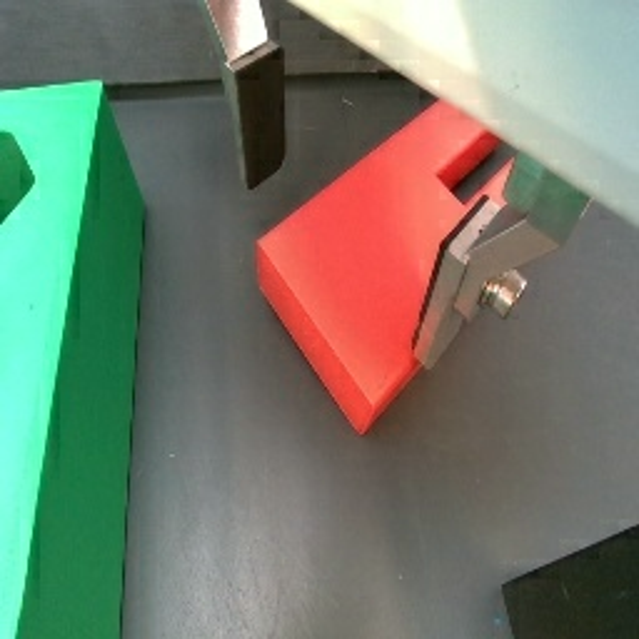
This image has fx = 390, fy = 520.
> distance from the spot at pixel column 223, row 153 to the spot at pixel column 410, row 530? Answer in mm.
About 166 mm apart.
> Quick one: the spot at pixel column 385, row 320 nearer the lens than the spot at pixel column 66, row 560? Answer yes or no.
No.
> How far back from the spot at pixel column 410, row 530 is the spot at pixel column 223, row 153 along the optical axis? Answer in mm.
Roughly 80 mm farther from the camera.
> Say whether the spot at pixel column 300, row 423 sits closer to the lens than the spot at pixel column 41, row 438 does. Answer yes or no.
No.
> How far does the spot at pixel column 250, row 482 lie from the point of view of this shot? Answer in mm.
The camera is 136 mm from the spot at pixel column 250, row 482.
